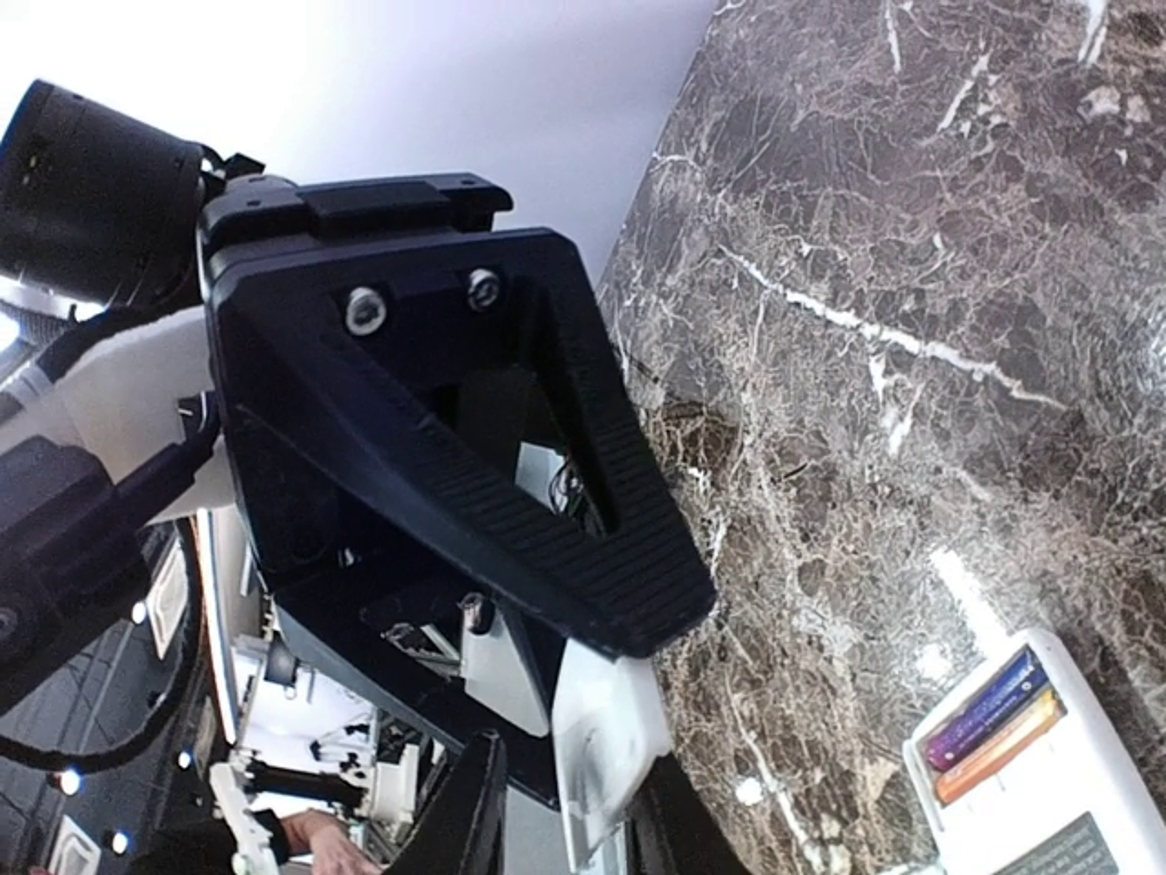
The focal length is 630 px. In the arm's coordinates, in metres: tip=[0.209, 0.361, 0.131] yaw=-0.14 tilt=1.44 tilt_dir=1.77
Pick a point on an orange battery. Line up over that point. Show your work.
Orange battery: at (1039, 719)
Going straight down, the gripper lands at: (568, 755)
Error right in the picture ≈ 0.022 m
Error up in the picture ≈ -0.001 m
Picture right, in the arm's axes = (cos(yaw), sin(yaw)) = (cos(-0.14), sin(-0.14)) = (0.990, -0.140)
Picture up, in the arm's axes = (-sin(yaw), cos(yaw)) = (0.140, 0.990)
Move = error right · picture right + error up · picture up = 0.022 · (0.990, -0.140) + (-0.001) · (0.140, 0.990) = (0.022, -0.004) m
New position = tip + move = (0.209, 0.361) + (0.022, -0.004) = (0.231, 0.357) m
Length of the move = √(0.022² + (-0.004)²) = 0.022 m
Already lined up (within 0.02 m)? 0.022 ≥ 0.02, so no
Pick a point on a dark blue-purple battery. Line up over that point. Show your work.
Dark blue-purple battery: at (1013, 688)
Going straight down, the gripper lands at: (568, 755)
Error right in the picture ≈ 0.018 m
Error up in the picture ≈ 0.010 m
Picture right, in the arm's axes = (cos(yaw), sin(yaw)) = (cos(-0.14), sin(-0.14)) = (0.990, -0.140)
Picture up, in the arm's axes = (-sin(yaw), cos(yaw)) = (0.140, 0.990)
Move = error right · picture right + error up · picture up = 0.018 · (0.990, -0.140) + 0.010 · (0.140, 0.990) = (0.019, 0.007) m
New position = tip + move = (0.209, 0.361) + (0.019, 0.007) = (0.228, 0.368) m
Length of the move = √(0.019² + 0.007²) = 0.02025 m
Already lined up (within 0.02 m)? 0.02025 ≥ 0.02, so no
